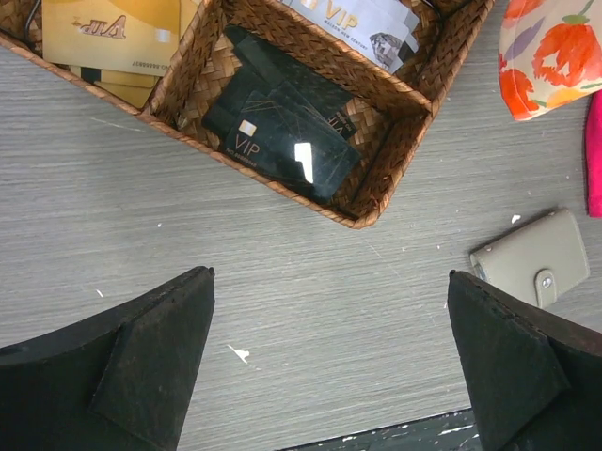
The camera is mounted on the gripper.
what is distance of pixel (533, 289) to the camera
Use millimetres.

361 millimetres

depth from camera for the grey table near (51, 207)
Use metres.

0.310 metres

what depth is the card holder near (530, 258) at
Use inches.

14.1 inches

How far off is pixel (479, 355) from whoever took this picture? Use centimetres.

11.2 centimetres

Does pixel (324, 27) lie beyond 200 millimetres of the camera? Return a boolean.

true

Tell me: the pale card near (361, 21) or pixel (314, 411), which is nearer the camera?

the pale card near (361, 21)

